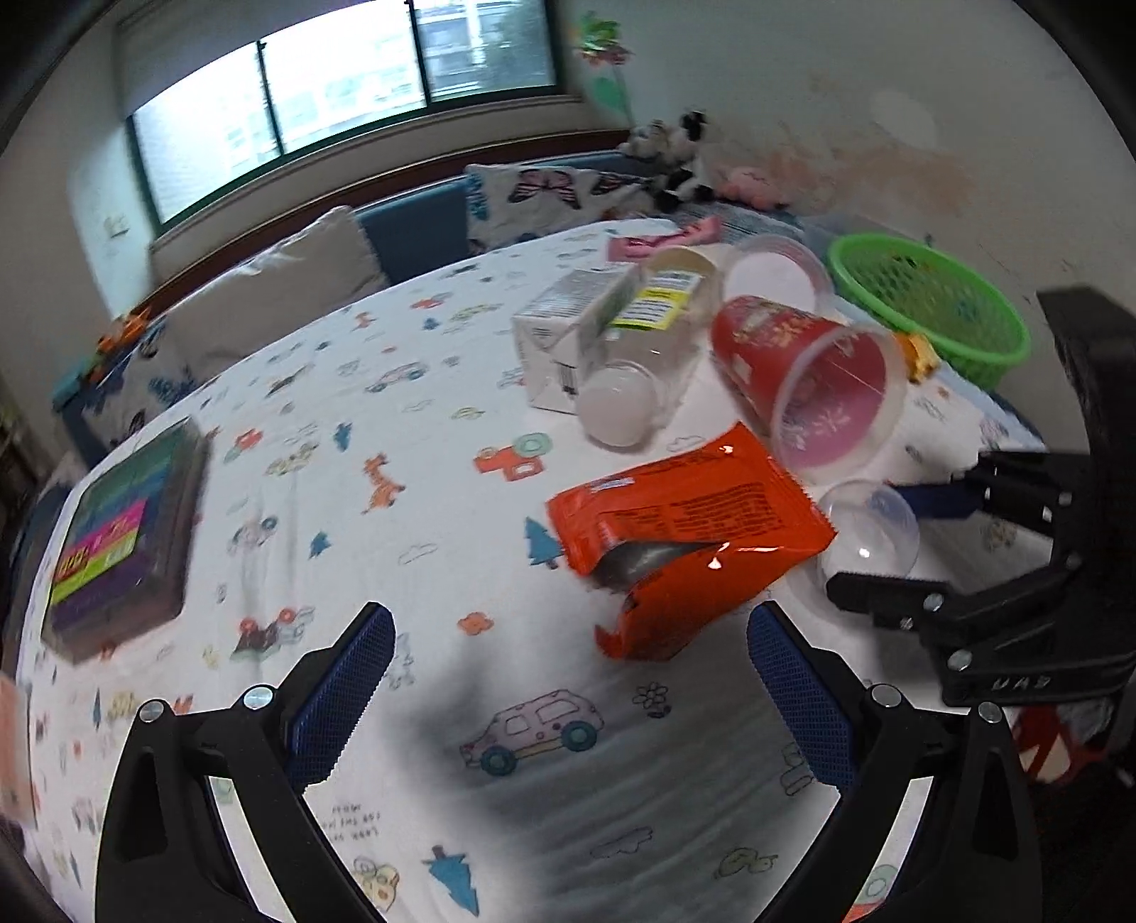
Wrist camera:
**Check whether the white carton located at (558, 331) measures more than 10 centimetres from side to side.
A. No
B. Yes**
A

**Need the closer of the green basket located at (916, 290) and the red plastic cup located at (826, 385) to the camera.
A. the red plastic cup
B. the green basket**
A

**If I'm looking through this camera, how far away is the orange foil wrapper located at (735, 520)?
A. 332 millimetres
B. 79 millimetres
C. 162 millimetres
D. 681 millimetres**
C

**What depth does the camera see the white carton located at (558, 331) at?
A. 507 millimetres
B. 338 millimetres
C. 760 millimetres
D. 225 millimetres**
D

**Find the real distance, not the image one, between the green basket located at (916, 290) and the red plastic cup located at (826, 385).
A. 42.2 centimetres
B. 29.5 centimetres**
A

